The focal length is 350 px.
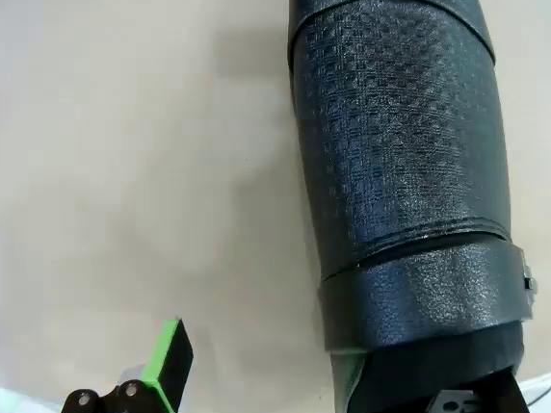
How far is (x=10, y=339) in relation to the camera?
18.7cm

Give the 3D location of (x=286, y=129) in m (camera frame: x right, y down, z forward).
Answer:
(0.005, -0.033, 0.146)

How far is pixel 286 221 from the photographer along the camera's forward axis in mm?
160

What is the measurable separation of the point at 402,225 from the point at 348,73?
0.05 m

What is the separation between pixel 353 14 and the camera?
0.10 m

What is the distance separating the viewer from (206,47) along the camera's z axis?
0.438 feet

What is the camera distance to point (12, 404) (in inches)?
14.76

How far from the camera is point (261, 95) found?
0.464ft

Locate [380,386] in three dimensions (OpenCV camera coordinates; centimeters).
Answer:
(3.0, 5.1, 8.7)

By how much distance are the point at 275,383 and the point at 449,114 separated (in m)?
0.18

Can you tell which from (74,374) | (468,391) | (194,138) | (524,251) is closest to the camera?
(468,391)

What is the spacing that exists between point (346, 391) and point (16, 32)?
20.8 cm

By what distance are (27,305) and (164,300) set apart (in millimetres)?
99

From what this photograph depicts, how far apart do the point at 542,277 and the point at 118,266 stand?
0.26 meters

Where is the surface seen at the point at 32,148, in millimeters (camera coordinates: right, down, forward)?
(-122, -30, 144)

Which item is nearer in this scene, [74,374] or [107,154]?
[107,154]

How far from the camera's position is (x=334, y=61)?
9.8cm

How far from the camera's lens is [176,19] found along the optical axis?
0.13 meters

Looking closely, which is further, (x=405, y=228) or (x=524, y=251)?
(x=524, y=251)

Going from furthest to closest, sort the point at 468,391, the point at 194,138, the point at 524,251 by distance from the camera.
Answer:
the point at 524,251
the point at 194,138
the point at 468,391

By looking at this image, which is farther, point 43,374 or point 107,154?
point 43,374

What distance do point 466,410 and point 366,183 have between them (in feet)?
0.23

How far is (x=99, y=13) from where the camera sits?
0.411 ft
